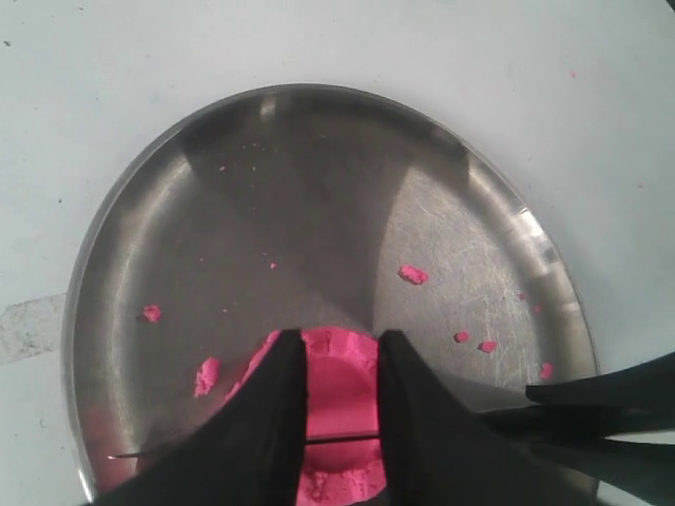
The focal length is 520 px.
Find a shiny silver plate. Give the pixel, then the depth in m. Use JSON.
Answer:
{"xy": [317, 179], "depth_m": 0.269}

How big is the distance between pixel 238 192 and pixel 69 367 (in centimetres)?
10.3

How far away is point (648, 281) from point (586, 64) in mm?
193

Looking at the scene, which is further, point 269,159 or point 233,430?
point 269,159

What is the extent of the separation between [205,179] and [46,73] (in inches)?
3.25

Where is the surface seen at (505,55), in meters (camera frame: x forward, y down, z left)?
(0.394, -0.131, -0.127)

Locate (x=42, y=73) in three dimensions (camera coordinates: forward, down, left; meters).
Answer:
(0.232, -0.069, 0.130)

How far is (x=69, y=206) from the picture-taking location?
8.37 inches

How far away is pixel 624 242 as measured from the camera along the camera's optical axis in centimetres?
36.3

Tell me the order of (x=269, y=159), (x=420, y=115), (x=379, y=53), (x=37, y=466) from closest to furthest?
(x=37, y=466)
(x=269, y=159)
(x=420, y=115)
(x=379, y=53)

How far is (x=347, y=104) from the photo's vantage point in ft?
0.930

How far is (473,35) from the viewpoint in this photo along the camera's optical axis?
0.386 meters

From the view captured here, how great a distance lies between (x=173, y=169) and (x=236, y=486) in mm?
179

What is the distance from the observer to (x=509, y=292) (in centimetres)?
29.6

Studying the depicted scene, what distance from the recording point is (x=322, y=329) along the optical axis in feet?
0.676

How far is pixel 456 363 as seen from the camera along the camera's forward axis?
26.2 cm

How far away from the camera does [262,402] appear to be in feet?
0.300

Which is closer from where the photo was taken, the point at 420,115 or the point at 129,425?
the point at 129,425
